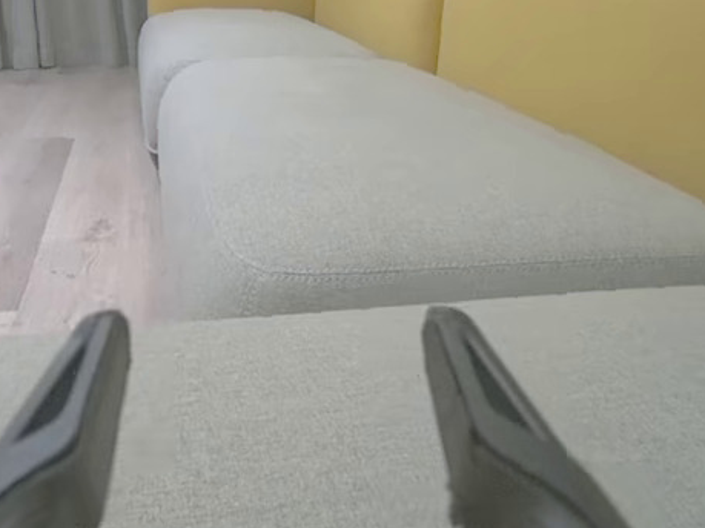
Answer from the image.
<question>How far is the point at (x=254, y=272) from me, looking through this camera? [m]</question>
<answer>0.653 meters</answer>
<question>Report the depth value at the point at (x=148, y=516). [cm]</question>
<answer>28.1 centimeters</answer>
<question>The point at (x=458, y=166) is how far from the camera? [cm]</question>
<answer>82.9 centimeters</answer>
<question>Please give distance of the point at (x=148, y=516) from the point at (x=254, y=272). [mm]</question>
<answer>383 millimeters</answer>
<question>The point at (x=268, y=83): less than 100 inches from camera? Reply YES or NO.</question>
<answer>YES</answer>
